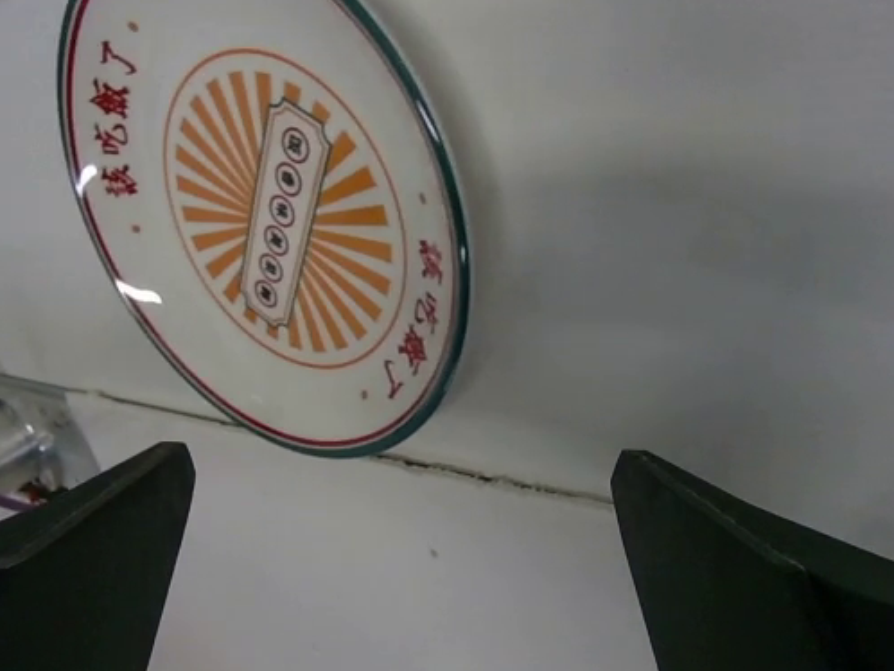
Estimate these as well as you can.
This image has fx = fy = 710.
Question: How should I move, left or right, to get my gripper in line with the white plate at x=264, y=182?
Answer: Looks like left.

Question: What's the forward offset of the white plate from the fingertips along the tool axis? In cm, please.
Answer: Around 13.9 cm forward.

